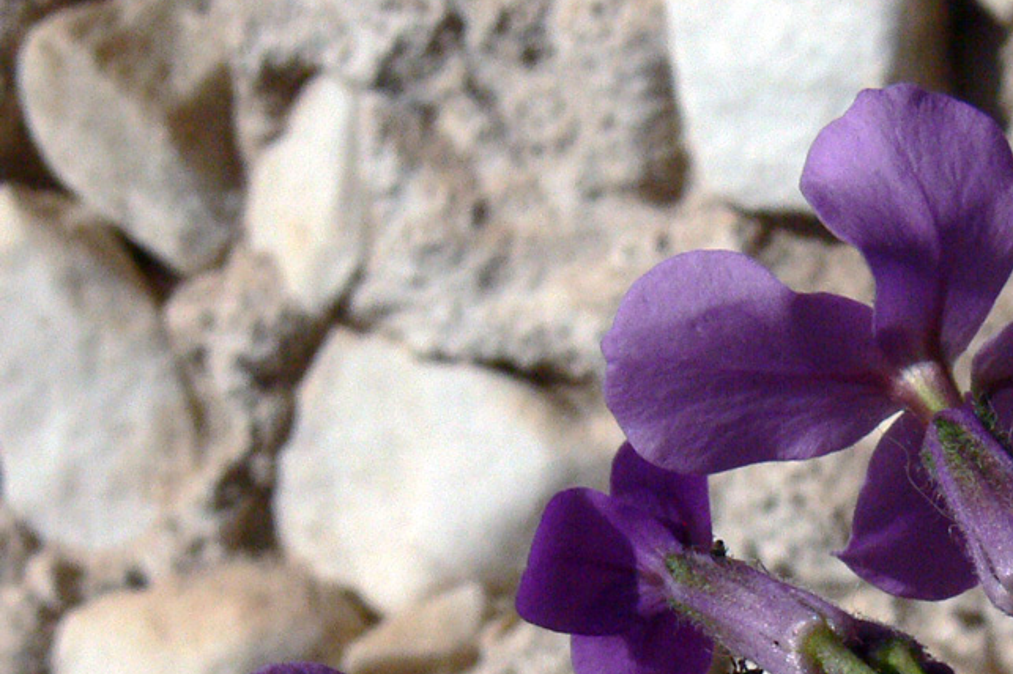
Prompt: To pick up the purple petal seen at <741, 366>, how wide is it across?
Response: About 8 millimeters.

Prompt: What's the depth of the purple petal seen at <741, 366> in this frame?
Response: About 102 millimeters.

